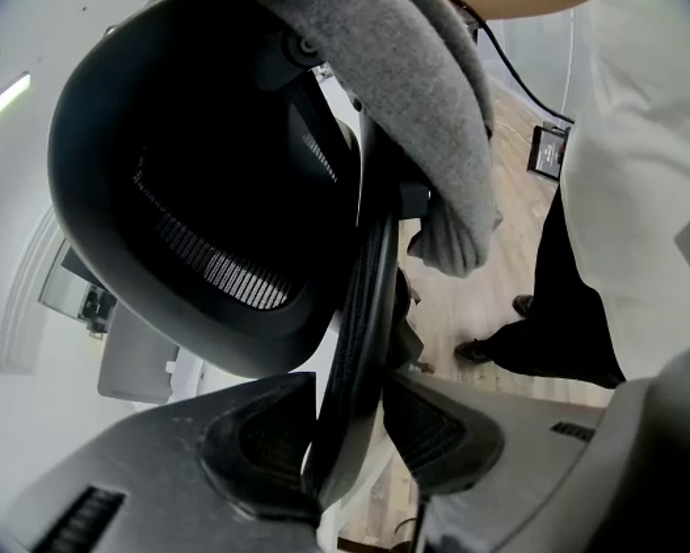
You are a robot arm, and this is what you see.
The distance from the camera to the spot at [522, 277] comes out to 35.3 inches.
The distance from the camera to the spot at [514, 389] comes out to 30.3 inches.
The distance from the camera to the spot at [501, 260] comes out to 38.3 inches.
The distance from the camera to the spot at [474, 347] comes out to 34.3 inches.
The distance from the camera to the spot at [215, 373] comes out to 19.7 inches.
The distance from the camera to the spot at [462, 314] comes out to 38.0 inches.
